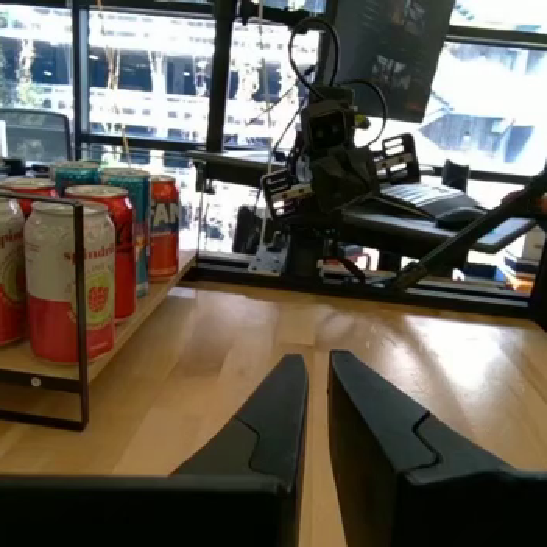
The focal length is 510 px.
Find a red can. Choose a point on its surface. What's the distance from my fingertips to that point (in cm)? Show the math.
Where the fingertips would meet: pixel (305, 373), depth ≈ 11.0 cm
Red can: pixel (165, 197), depth ≈ 57.6 cm
Forward = object depth - fingertip depth = 57.6 - 11.0 = 46.6 cm
Right of the fingertips ≈ -11.6 cm
Down from the fingertips ≈ -12.0 cm
Distance = √(forward² + right² + down²) = √(46.6² + (-11.6)² + (-12.0)²) = 49.5 cm
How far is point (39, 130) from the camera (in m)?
2.912
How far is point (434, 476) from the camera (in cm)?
5.7
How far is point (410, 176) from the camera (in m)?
0.594
